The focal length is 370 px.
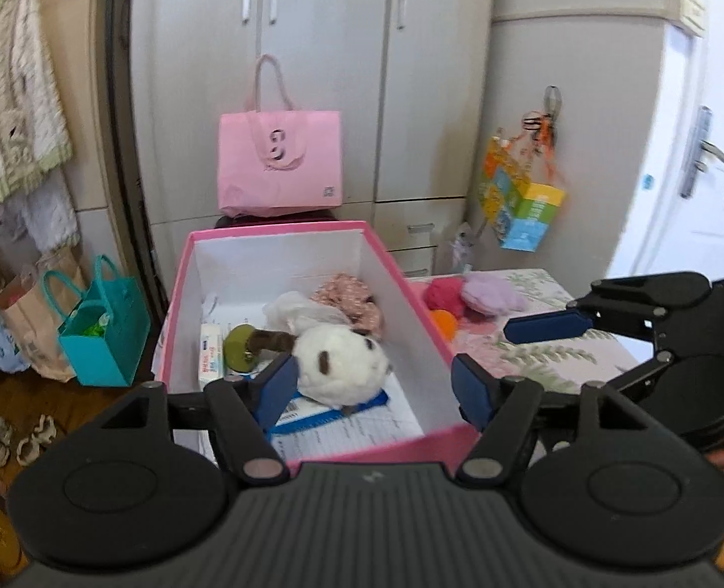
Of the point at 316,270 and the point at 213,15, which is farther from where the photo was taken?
the point at 213,15

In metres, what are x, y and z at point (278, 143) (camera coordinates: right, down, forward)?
(-0.212, -0.376, 0.873)

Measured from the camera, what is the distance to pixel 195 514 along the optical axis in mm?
48

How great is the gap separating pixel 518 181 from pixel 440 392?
705mm

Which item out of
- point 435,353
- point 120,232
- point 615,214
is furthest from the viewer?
point 120,232

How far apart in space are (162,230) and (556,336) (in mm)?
1090

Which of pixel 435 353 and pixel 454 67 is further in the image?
pixel 454 67

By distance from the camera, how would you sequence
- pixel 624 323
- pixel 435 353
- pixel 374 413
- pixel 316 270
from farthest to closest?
pixel 316 270 > pixel 374 413 > pixel 435 353 > pixel 624 323

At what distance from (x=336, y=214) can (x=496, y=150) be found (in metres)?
0.524

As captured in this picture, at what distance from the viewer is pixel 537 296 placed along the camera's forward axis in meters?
0.530

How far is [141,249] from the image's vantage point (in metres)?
1.042

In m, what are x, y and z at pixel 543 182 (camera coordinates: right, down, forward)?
(0.447, -0.270, 0.817)

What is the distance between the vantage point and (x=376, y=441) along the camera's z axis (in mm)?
317

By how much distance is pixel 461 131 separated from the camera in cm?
110.7

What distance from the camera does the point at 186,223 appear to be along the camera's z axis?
3.315 ft

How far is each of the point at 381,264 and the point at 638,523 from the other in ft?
1.164

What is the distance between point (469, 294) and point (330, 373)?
227 mm

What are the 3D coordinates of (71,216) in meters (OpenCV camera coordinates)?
(-0.950, -0.236, 0.927)

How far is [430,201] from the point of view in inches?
48.51

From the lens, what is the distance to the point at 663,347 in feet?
0.429

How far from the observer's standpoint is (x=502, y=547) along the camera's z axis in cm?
4.2

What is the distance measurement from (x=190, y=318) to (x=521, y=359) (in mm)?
371

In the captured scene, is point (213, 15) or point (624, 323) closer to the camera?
point (624, 323)
